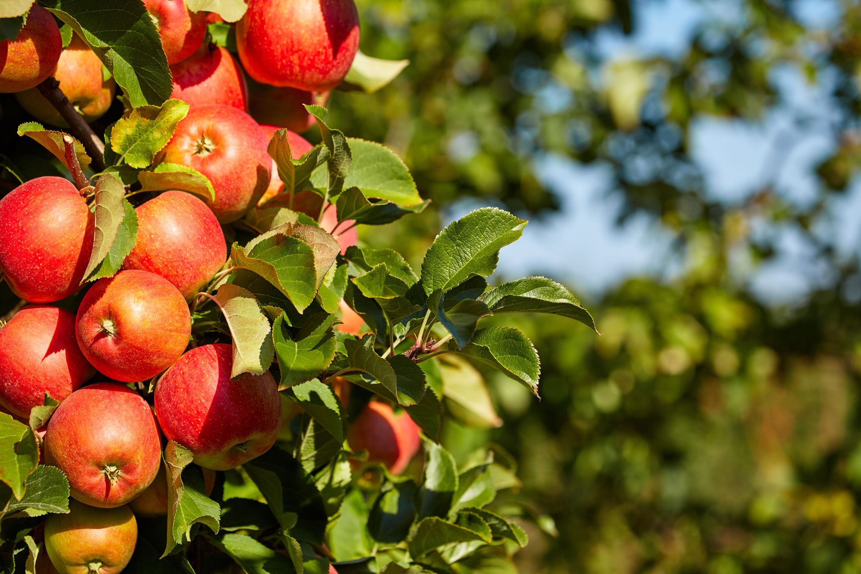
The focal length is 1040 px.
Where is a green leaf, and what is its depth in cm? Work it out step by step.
Pixel: (186, 496)
Edges: (180, 445), (188, 537)
Span in the image = √((188 - 180)² + (537 - 445)²) = 92 px
Actual span ≈ 5.3 cm
Depth = focal length × actual span / span in the image = 1040 × 5.3 / 92 = 59.9 cm
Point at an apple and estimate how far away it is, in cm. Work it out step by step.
Pixel: (218, 408)
Edges: (165, 373), (271, 445)
Span in the image = √((271 - 165)² + (445 - 373)²) = 128 px
Actual span ≈ 7.6 cm
Depth = focal length × actual span / span in the image = 1040 × 7.6 / 128 = 61.8 cm
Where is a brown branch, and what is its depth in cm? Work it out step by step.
Pixel: (74, 121)
Edges: (44, 80), (104, 167)
Span in the image = √((104 - 44)² + (167 - 80)²) = 106 px
Actual span ≈ 6.8 cm
Depth = focal length × actual span / span in the image = 1040 × 6.8 / 106 = 66.7 cm
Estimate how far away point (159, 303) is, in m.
0.61
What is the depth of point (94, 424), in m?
0.59
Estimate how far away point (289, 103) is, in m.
0.80
